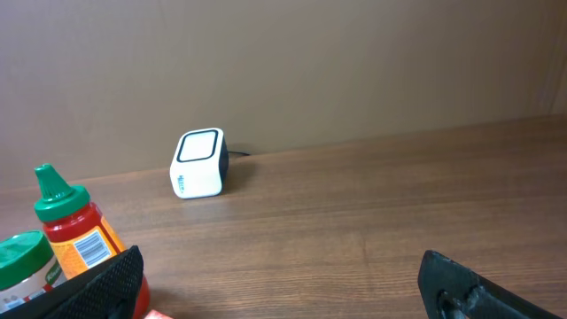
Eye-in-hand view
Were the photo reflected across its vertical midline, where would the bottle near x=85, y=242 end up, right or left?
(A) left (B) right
(B)
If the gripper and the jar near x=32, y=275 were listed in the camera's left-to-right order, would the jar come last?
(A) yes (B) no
(B)
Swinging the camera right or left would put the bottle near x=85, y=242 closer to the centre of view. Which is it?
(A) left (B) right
(A)
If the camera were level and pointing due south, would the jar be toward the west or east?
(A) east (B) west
(A)
